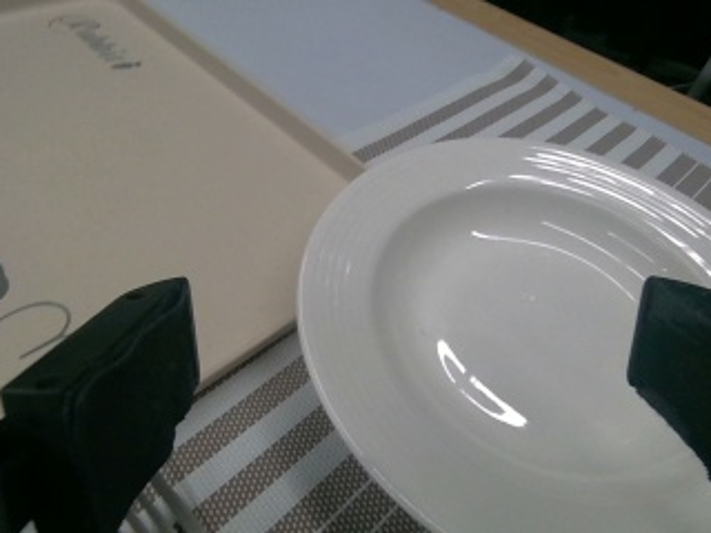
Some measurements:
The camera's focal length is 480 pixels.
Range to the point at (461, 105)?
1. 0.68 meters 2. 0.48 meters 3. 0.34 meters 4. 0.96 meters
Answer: 3.
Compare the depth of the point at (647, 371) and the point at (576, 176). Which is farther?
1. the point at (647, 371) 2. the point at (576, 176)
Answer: 2.
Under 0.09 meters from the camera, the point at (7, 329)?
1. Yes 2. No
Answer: 2.
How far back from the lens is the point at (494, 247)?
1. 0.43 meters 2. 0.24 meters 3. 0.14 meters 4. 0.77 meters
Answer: 2.
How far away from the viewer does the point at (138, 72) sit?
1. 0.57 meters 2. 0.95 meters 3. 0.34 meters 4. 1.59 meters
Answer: 3.
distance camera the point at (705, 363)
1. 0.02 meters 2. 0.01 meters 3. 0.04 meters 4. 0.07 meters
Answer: 4.
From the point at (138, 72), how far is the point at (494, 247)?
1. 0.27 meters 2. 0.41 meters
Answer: 1.
